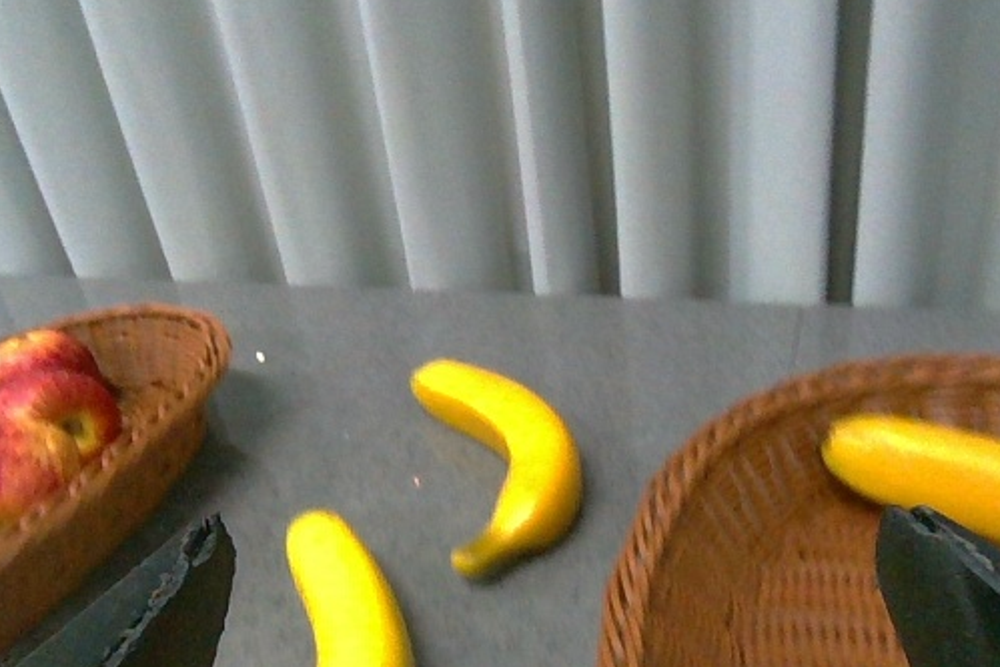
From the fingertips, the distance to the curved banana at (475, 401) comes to 36.4 centimetres.
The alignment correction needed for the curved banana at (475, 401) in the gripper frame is 0.3 centimetres left and 18.8 centimetres down.
